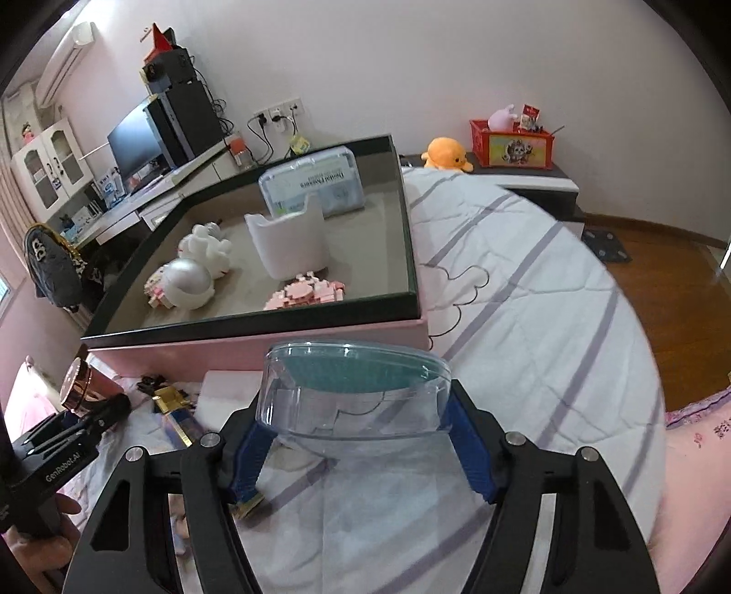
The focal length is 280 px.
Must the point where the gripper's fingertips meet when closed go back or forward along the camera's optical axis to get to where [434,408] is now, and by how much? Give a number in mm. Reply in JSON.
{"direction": "back", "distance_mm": 39}

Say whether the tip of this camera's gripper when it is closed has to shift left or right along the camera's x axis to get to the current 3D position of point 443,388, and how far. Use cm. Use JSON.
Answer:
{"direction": "right", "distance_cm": 2.9}

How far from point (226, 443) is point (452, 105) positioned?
1.346 meters

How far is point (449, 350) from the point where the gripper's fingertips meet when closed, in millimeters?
52

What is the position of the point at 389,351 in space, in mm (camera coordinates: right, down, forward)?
(10, 13, 93)

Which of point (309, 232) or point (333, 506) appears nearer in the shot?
point (333, 506)

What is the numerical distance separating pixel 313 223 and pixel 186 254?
11.7cm

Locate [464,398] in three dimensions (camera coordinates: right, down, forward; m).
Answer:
(0.038, 0.031, 0.095)

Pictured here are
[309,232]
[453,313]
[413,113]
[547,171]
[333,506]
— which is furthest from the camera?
[413,113]

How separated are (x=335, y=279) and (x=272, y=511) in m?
0.155

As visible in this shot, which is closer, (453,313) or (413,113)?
(453,313)

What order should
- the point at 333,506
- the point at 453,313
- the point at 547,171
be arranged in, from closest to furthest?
the point at 333,506 → the point at 453,313 → the point at 547,171

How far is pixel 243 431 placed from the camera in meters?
0.078

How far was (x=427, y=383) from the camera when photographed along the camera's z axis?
9.2 cm

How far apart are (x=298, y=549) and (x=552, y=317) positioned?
0.184 meters

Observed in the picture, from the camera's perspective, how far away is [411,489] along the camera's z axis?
0.343 ft

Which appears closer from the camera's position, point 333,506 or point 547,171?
point 333,506

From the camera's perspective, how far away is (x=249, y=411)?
0.089m

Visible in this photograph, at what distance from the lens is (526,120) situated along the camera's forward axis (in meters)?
0.833

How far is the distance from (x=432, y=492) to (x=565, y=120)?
1529 mm

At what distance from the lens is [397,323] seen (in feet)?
0.364

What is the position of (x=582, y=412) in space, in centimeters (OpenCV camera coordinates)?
(11.0, 4.9, 10.1)

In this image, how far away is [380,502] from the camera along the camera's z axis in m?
0.104

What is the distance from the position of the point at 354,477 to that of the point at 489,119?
1.258 meters

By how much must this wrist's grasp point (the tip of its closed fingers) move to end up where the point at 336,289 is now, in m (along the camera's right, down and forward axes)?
(-0.015, -0.050, 0.039)

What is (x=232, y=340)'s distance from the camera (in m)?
0.126

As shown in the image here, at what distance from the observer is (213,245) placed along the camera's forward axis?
0.686 feet
